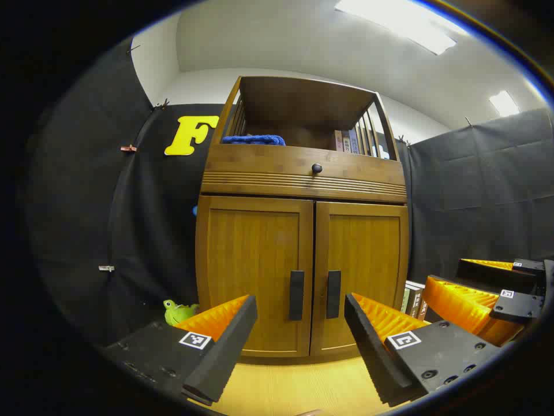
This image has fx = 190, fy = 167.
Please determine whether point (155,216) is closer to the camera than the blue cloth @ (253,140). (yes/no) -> no
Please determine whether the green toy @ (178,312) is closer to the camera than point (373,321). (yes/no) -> no
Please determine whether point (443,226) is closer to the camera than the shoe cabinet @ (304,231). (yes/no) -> no
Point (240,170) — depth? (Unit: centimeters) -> I'd say 45.5 cm.
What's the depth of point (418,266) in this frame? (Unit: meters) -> It's about 0.901 m away.
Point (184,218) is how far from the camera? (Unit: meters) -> 0.845 m from the camera.
